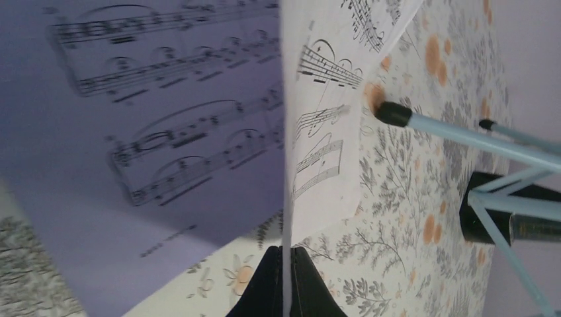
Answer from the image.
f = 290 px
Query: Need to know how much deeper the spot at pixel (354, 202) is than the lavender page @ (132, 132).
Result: ~12.3 cm.
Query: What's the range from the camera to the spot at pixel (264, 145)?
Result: ~16.8 cm.
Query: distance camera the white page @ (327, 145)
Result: ~20.1 cm.
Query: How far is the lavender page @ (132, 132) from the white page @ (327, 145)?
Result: ~12.6 cm.
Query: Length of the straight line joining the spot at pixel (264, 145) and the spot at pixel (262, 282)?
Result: ~10.8 cm.
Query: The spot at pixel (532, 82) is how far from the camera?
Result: ~63.7 cm.
